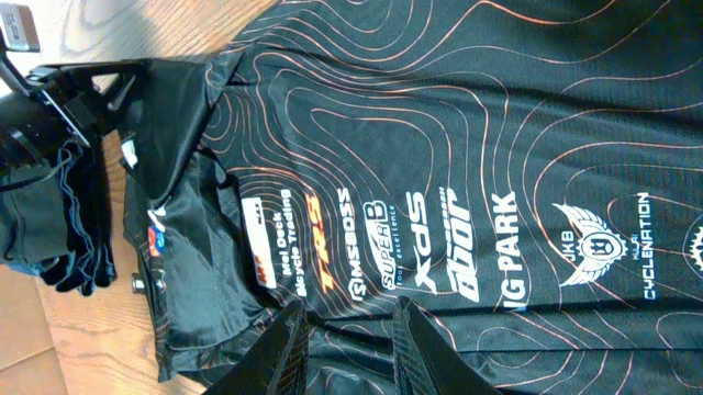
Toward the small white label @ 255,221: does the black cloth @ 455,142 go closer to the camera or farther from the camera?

farther

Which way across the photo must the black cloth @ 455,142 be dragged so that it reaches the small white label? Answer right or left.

left

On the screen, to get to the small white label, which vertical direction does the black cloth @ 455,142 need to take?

down

